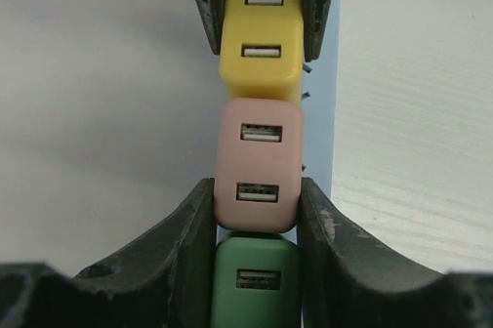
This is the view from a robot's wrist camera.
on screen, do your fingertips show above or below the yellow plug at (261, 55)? below
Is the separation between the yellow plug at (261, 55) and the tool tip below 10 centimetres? yes
